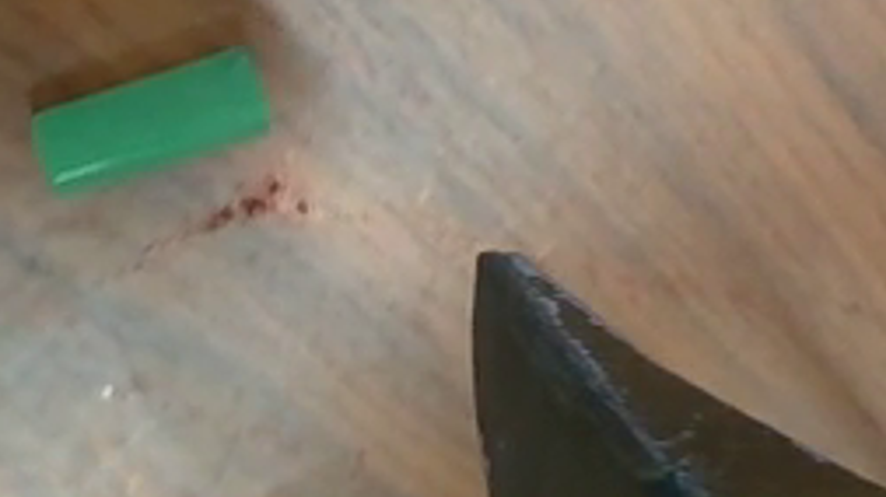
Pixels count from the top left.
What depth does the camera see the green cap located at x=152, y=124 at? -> 18.1 cm
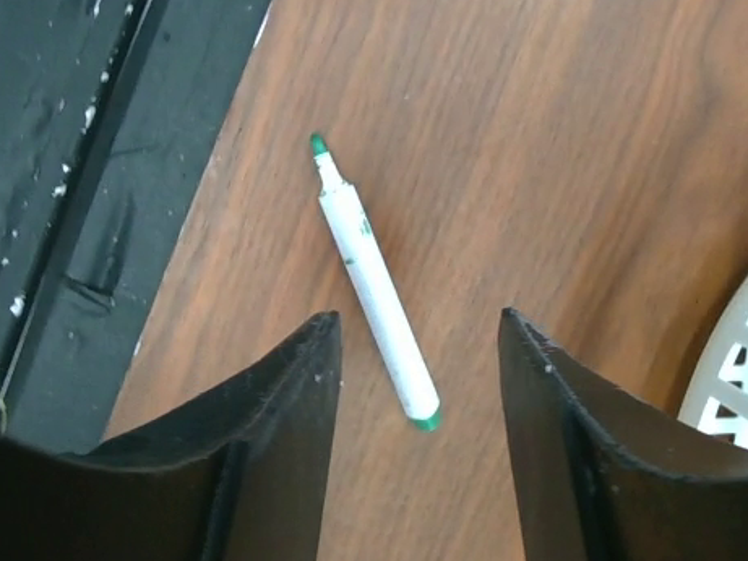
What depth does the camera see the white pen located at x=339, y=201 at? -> 21.5 cm
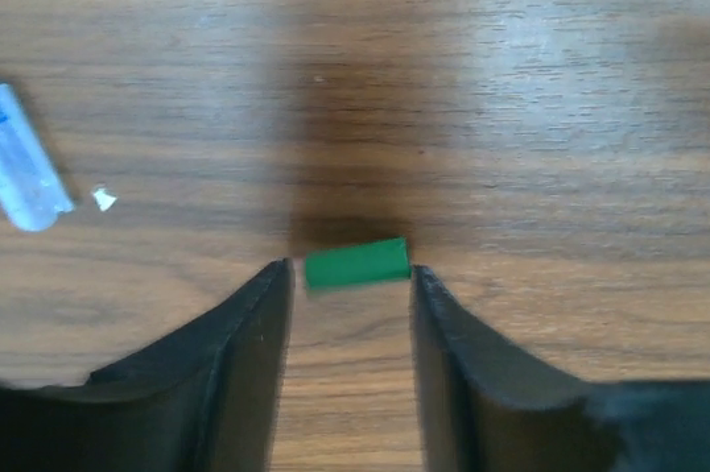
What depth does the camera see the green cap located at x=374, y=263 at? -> 14.8 cm
